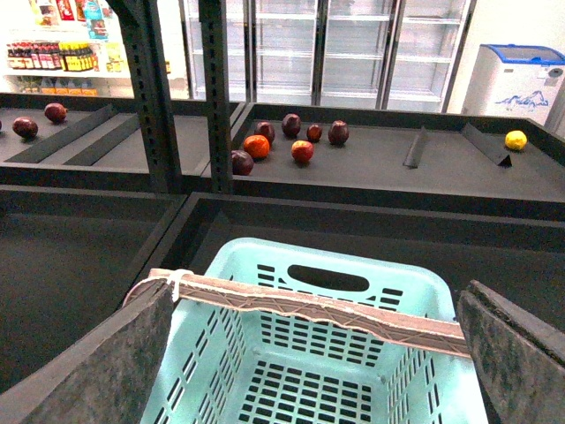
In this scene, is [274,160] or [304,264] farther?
[274,160]

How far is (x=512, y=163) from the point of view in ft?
4.101

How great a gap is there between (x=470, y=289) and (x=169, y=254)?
0.628 m

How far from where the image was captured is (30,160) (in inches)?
44.92

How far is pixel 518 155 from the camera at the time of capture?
1.328m

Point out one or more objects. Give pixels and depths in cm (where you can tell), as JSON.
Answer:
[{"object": "handle", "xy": [371, 321], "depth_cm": 26.5}, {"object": "yellow fruit", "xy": [516, 140], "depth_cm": 133.2}, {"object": "basket", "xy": [353, 254]}]

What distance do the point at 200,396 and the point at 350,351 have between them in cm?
23.2

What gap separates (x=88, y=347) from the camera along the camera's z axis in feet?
0.228

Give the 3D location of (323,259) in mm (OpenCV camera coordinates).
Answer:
(54, 56, 461)

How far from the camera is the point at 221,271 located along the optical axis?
0.438 metres

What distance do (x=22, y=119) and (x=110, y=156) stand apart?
0.393m

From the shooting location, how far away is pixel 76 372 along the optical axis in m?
0.064

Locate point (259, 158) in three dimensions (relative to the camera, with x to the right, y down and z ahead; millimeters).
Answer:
(-81, -203, 1247)

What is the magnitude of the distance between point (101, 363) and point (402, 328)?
0.248 metres

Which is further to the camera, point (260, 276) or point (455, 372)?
point (260, 276)

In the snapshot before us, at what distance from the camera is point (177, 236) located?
0.701 metres

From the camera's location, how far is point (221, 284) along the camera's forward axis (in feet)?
0.951

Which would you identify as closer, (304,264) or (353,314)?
(353,314)
